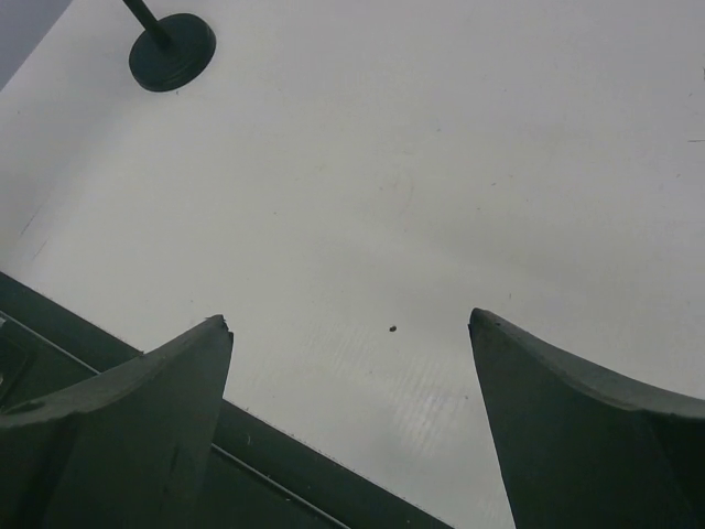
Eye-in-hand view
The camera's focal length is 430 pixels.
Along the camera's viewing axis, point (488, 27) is 0.427 m out.
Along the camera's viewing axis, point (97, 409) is 0.073 m out.
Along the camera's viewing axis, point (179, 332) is 0.384 m out.
